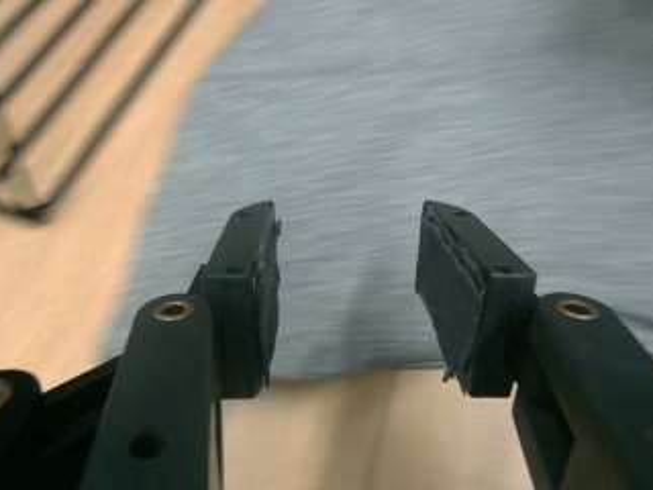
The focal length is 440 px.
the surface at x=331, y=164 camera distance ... 17.2 centimetres
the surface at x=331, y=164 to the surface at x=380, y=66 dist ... 5.5 centimetres
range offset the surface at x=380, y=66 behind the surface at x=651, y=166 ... 3.4 centimetres
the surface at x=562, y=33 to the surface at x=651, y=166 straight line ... 7.3 centimetres
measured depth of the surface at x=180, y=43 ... 21.5 centimetres
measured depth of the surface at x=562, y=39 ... 19.2 centimetres
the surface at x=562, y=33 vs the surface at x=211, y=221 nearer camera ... the surface at x=211, y=221
